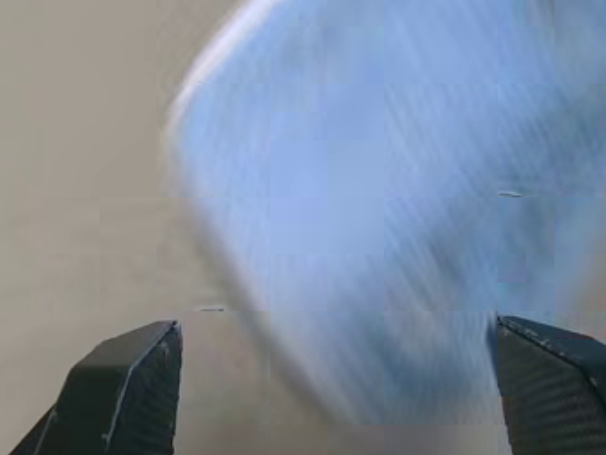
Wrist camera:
**How far does the camera sit from the surface at [518, 358]?**
9.6 cm from the camera.

**how about the surface at [79, 375], is it farther than 3.3 cm from the camera**
yes

**what is distance of the surface at [48, 431] to the camera**
Roughly 6.8 cm.

**What's the distance to the surface at [173, 365] from the camera position?**
Its depth is about 9.4 cm.

**Depth reading at the surface at [580, 383]?**
Roughly 7.7 cm.

